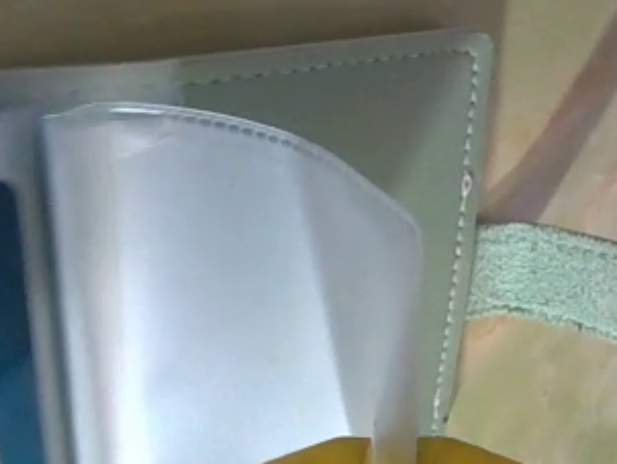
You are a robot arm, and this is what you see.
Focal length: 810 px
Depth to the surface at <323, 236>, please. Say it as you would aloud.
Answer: Thirteen centimetres.
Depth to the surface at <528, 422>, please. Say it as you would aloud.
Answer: Twenty centimetres.
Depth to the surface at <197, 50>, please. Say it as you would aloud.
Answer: Eleven centimetres.
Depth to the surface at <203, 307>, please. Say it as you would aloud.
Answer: Twelve centimetres.
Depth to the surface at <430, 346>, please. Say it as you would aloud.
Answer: Sixteen centimetres.
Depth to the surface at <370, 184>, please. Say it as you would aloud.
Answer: Thirteen centimetres.
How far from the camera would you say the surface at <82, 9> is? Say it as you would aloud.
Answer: Ten centimetres.
